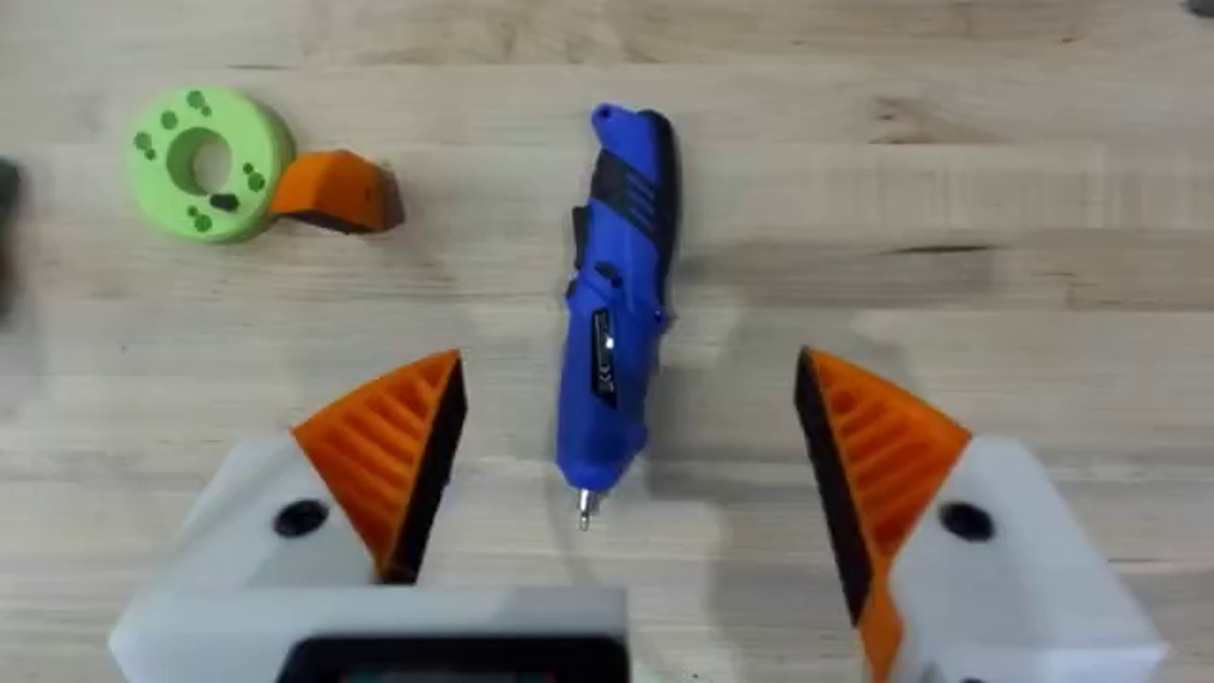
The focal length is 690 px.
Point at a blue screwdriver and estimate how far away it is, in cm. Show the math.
Position in the image: (626, 224)
Endpoints: (596, 508), (637, 112)
Apparent span = √((637 - 596)² + (508 - 112)²) = 398 px
Physical span ≈ 21.9 cm
Depth = focal length × physical span / apparent span = 690 × 21.9 / 398 = 38.0 cm
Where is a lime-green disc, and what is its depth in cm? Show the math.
Position in the image: (200, 116)
Endpoints: (177, 233), (232, 92)
Apparent span = √((232 - 177)² + (233 - 92)²) = 151 px
Physical span ≈ 8.5 cm
Depth = focal length × physical span / apparent span = 690 × 8.5 / 151 = 38.8 cm
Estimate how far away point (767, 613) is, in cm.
39.6
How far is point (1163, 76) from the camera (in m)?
0.376
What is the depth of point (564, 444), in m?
0.360
